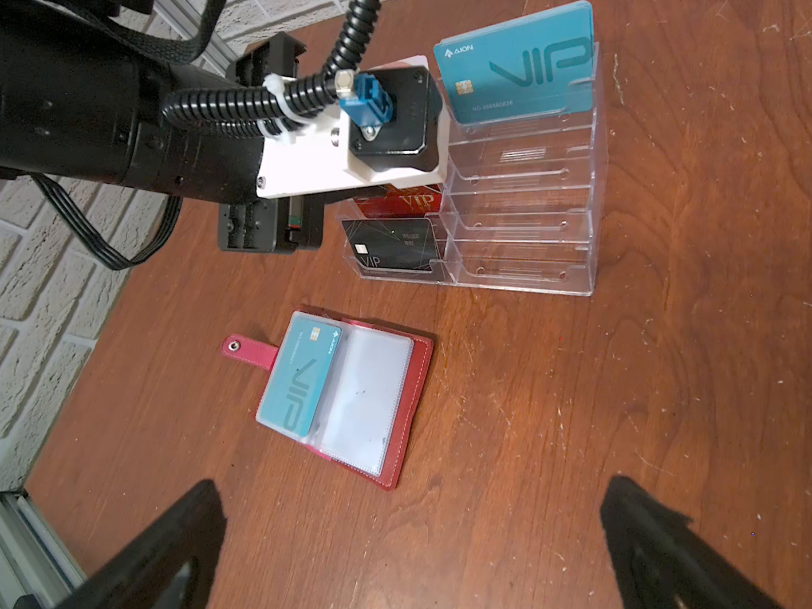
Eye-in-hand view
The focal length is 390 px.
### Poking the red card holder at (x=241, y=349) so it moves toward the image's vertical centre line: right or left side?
left

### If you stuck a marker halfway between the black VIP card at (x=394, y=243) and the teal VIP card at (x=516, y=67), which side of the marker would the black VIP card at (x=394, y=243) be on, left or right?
left

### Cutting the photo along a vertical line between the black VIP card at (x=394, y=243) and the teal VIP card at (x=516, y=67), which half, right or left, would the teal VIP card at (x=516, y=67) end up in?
right

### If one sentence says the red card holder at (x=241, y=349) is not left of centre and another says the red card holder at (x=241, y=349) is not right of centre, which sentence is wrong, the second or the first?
the first

